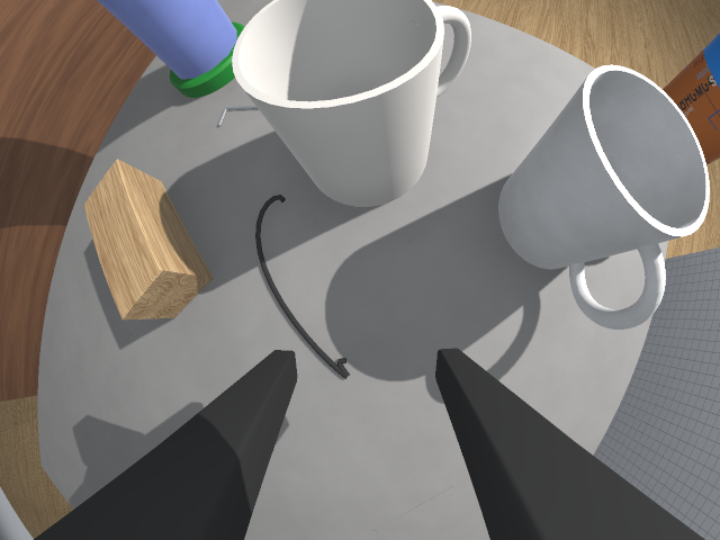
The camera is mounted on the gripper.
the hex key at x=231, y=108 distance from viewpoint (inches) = 8.8
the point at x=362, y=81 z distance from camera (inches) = 7.2
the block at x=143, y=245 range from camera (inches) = 6.2
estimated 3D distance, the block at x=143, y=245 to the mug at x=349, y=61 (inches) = 6.7
